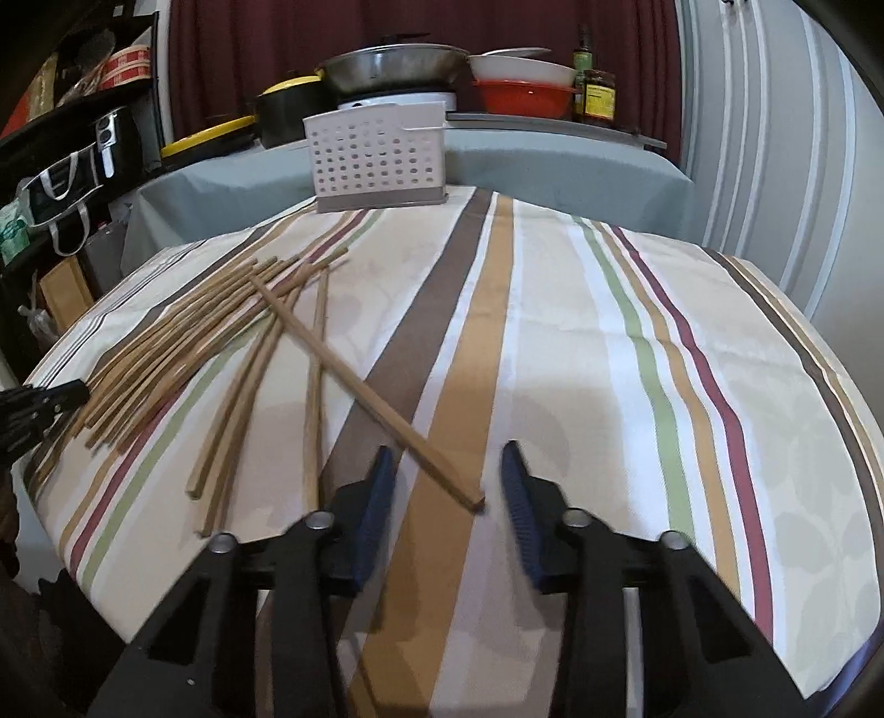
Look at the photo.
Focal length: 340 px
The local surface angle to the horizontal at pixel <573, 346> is 0 deg.
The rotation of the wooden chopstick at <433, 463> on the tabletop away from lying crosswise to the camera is 43 deg.
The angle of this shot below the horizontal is 40 deg.
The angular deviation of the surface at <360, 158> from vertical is 0 deg.
